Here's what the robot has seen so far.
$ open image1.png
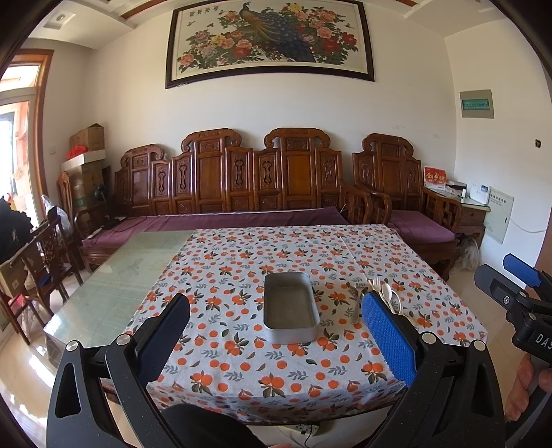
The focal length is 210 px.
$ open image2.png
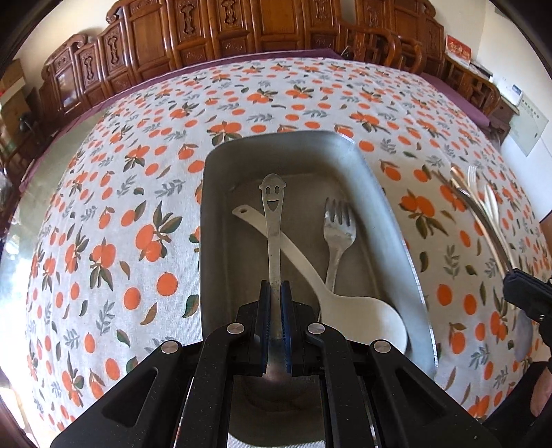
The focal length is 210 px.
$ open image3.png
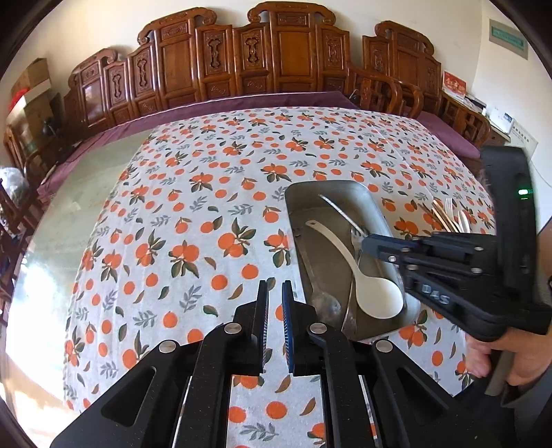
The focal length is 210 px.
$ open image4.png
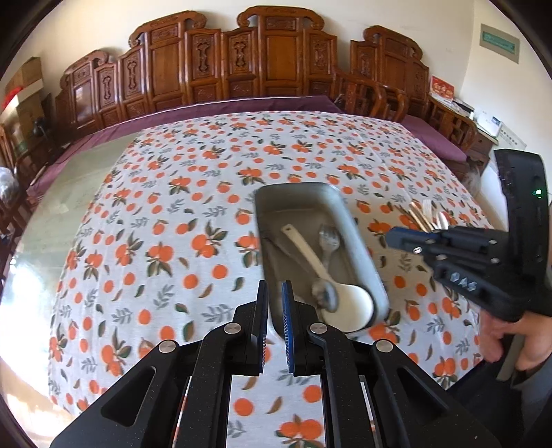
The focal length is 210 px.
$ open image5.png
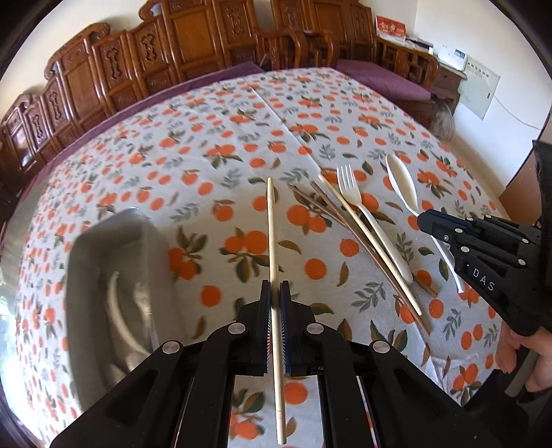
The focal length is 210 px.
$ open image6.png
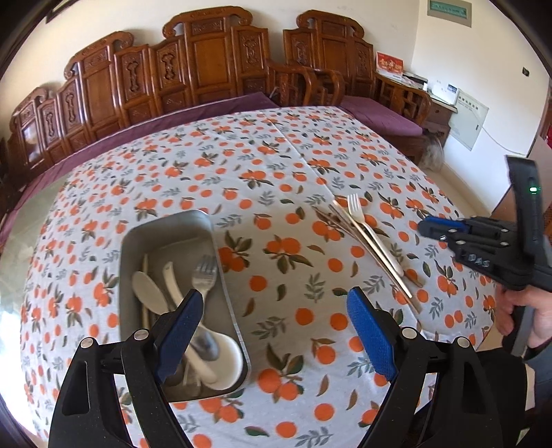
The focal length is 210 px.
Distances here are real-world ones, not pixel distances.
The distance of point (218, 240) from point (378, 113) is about 4 ft.
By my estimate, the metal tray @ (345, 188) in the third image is 1 ft from the camera.
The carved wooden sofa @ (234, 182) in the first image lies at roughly 5 ft from the camera.
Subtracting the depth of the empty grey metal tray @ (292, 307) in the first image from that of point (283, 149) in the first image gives 3 ft.
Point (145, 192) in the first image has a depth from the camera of 5 ft.
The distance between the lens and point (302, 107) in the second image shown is 1 ft.
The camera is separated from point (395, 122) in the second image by 1 ft.
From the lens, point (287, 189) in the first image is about 5 ft away.
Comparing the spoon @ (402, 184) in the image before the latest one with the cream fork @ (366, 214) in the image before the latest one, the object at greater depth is the cream fork.
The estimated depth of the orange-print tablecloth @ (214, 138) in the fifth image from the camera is 1 ft.
